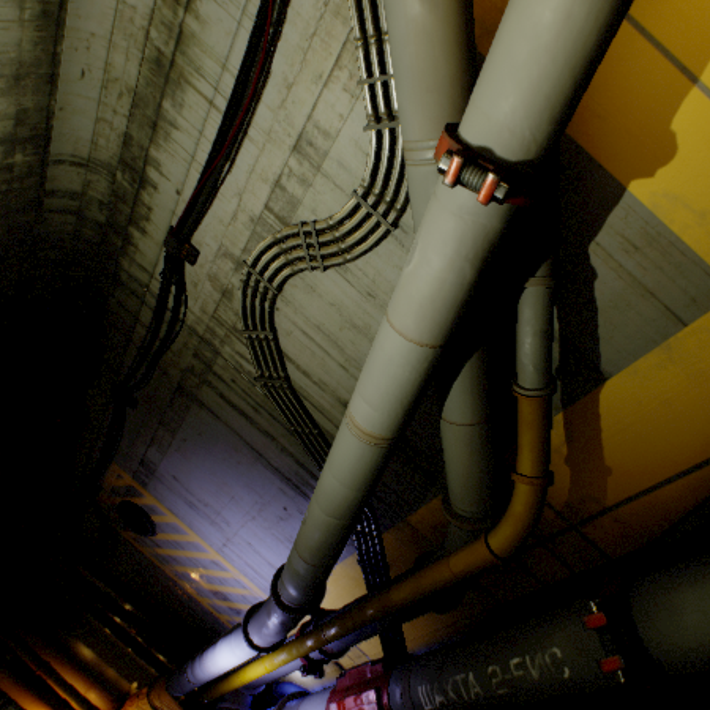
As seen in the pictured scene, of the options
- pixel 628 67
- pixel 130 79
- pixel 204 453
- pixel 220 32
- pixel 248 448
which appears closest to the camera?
pixel 628 67

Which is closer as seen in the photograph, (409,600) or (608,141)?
(608,141)

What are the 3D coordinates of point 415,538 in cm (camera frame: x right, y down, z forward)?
(75, 223, 605)

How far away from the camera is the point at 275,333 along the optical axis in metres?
5.39

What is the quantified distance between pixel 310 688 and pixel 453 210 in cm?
995

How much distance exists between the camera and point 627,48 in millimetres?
2946

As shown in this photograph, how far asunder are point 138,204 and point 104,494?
20.2ft

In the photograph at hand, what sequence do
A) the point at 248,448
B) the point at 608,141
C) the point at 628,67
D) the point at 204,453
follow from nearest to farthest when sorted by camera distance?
the point at 628,67 < the point at 608,141 < the point at 248,448 < the point at 204,453

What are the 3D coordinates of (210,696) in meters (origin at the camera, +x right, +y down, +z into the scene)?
(-2.50, 6.00, 8.97)

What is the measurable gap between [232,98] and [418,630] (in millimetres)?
6822

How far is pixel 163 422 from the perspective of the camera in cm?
738

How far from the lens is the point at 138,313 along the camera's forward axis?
253 inches

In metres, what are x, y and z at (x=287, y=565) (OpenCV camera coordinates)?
(-0.70, 2.25, 5.42)

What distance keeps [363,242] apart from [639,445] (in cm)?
293

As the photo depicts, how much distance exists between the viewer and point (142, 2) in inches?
171

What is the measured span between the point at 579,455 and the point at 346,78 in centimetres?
369

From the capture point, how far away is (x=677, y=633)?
3.32 m

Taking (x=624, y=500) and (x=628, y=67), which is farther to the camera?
(x=624, y=500)

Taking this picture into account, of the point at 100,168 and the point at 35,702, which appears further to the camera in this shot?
the point at 35,702

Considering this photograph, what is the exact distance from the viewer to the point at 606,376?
3.95 meters

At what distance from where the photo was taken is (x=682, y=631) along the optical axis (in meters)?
3.29

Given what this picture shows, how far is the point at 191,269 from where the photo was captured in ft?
18.4

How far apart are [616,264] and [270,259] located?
304cm
